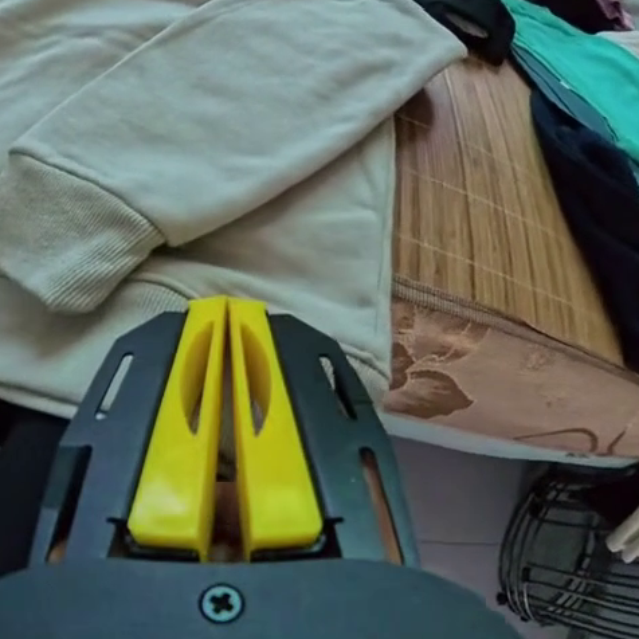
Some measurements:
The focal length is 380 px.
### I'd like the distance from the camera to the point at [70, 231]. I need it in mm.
The estimated depth of the point at [70, 231] from the camera is 200 millimeters.

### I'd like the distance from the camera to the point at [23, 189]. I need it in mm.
The estimated depth of the point at [23, 189] from the camera is 198 millimeters.

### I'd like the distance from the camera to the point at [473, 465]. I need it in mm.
The estimated depth of the point at [473, 465] from the camera is 1077 millimeters.

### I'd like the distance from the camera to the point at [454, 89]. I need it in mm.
The estimated depth of the point at [454, 89] from the camera is 426 millimeters.

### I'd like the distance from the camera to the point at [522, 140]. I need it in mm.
The estimated depth of the point at [522, 140] from the camera is 433 millimeters.

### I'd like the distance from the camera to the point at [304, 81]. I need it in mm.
The estimated depth of the point at [304, 81] from the camera is 319 millimeters.

